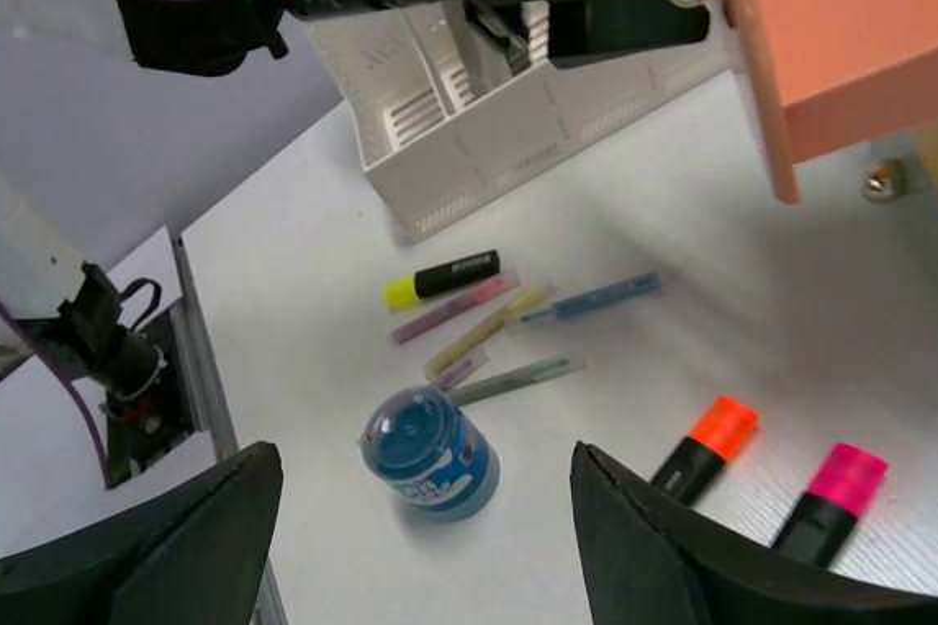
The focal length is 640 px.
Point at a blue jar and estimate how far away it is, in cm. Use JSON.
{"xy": [421, 444], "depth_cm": 37.6}
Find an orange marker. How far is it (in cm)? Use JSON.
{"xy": [719, 436], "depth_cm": 35.2}
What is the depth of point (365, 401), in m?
0.520
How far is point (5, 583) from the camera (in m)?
0.070
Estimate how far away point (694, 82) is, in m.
0.531
